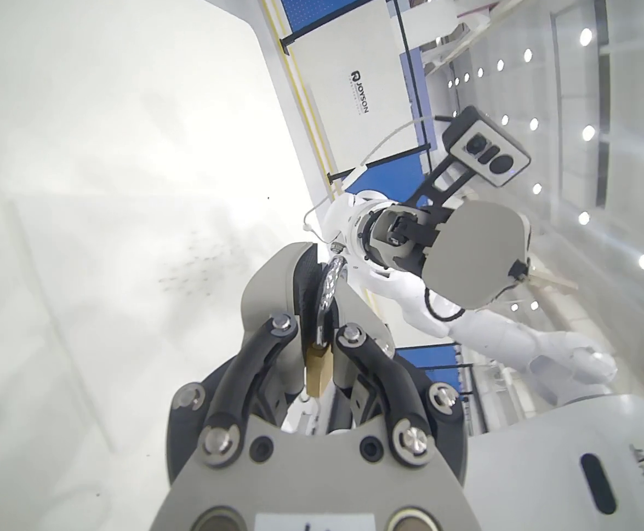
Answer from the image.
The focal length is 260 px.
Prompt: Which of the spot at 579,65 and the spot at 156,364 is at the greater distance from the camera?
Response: spot at 579,65

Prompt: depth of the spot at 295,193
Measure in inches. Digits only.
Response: 24.5

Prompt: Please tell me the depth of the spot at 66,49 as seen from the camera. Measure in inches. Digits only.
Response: 8.0

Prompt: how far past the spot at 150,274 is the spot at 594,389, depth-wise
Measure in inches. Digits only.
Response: 6.1

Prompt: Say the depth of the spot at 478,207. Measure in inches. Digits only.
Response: 5.7

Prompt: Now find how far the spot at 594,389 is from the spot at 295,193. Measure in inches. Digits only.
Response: 26.9

